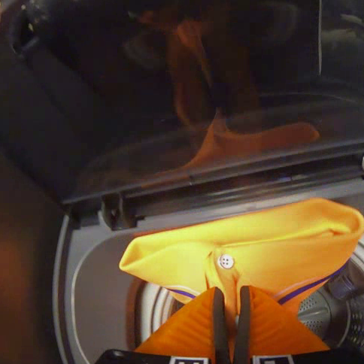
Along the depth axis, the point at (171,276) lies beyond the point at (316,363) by 0.11 metres.
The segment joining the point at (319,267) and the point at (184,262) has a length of 0.09 metres.
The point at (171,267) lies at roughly 0.16 metres from the camera.
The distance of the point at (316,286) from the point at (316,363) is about 0.08 metres.
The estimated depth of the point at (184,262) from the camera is 0.16 metres.
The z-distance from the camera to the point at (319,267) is 0.12 metres.
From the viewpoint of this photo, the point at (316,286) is 0.12 metres away.
